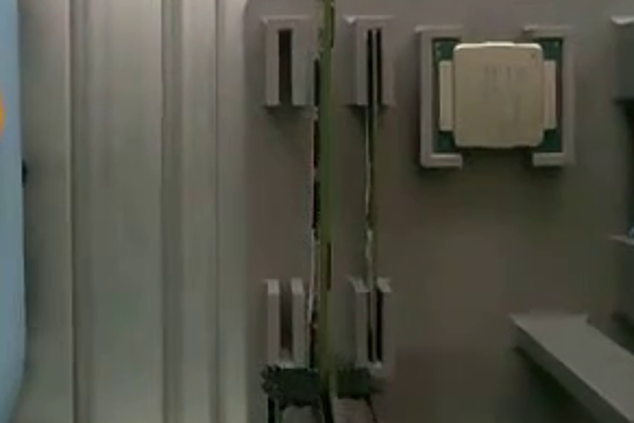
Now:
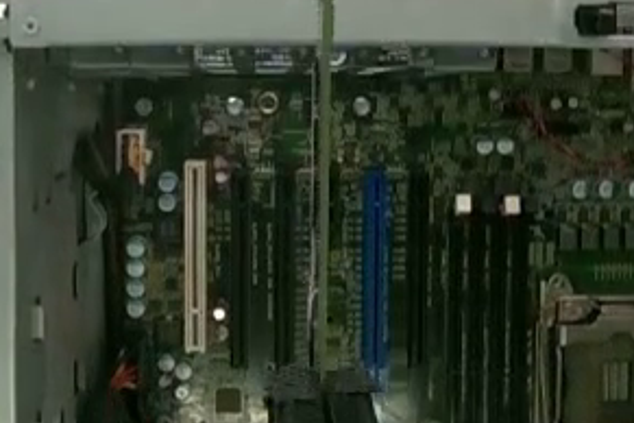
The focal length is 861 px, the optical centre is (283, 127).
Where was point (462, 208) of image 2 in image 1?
out of view
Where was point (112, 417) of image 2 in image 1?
out of view
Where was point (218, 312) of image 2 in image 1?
out of view
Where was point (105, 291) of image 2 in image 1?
out of view
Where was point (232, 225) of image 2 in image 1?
out of view
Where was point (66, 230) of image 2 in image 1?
out of view
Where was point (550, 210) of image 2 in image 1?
out of view
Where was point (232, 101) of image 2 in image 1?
out of view
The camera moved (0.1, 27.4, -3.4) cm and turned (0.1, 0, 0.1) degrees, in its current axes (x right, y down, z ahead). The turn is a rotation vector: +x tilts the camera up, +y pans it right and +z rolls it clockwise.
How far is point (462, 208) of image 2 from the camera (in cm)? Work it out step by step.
Match in image 1: out of view, so can't triangulate
Depth by eye ≈ 38.1 cm
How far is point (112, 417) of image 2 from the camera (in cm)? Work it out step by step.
Match in image 1: out of view, so can't triangulate
Depth by eye ≈ 33.6 cm
